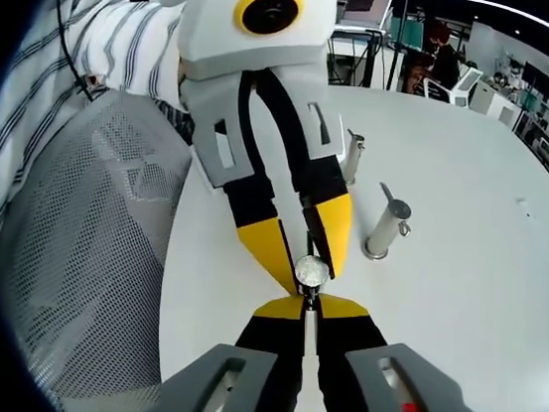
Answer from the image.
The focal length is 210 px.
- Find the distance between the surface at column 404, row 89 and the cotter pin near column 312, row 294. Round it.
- Approx. 2.37 m.
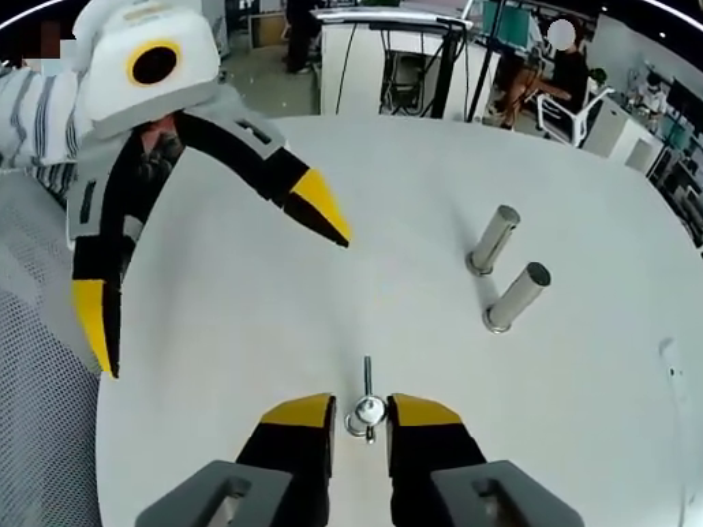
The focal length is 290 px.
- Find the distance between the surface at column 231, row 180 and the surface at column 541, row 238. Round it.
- Approx. 0.35 m.
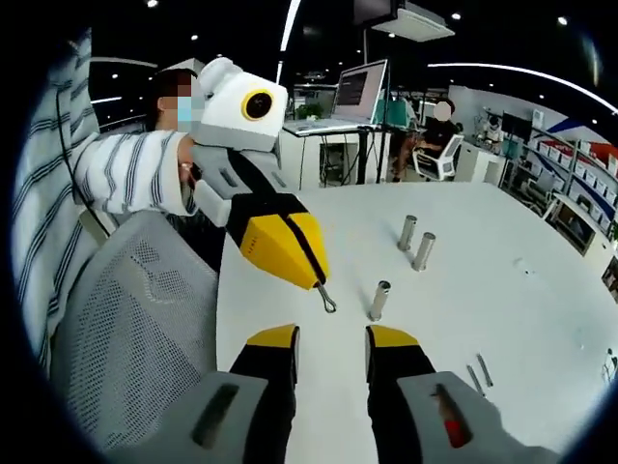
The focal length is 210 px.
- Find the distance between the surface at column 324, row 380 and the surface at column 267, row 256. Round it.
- Approx. 0.16 m.
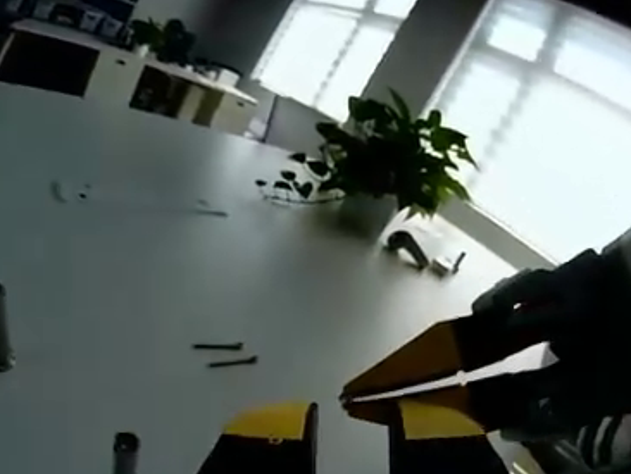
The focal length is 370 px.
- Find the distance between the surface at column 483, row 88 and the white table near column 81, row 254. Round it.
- Approx. 2.73 m.
